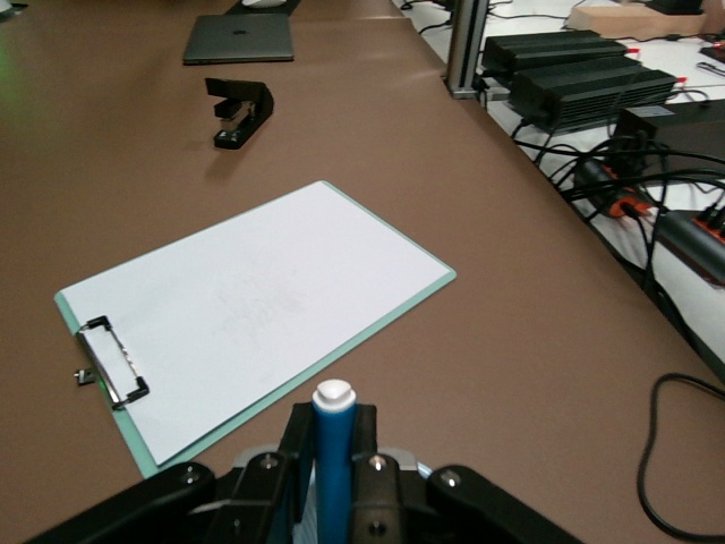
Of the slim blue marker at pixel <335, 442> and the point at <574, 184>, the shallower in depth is the slim blue marker at pixel <335, 442>.
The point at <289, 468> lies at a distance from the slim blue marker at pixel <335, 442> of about 37 mm.
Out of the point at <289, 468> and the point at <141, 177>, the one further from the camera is the point at <141, 177>.
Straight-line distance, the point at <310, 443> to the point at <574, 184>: 524 mm.
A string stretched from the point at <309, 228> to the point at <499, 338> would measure 227 mm.
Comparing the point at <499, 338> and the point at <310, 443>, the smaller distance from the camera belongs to the point at <310, 443>.
